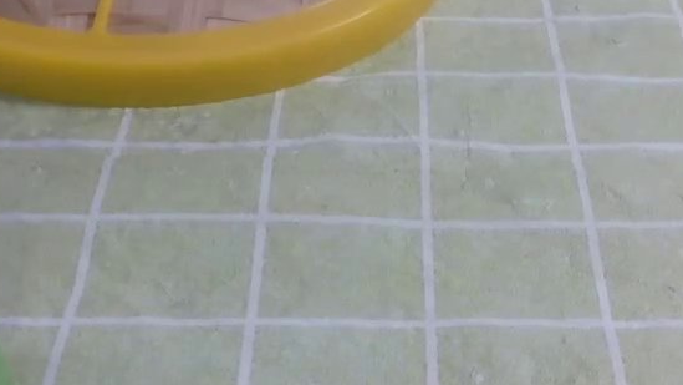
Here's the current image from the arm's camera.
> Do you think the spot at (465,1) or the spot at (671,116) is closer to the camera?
spot at (671,116)
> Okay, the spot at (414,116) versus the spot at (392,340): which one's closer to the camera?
spot at (392,340)
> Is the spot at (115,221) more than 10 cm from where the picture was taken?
yes
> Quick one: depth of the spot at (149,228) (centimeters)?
33.7
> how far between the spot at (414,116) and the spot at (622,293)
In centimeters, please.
10.3
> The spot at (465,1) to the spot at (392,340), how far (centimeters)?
18.4
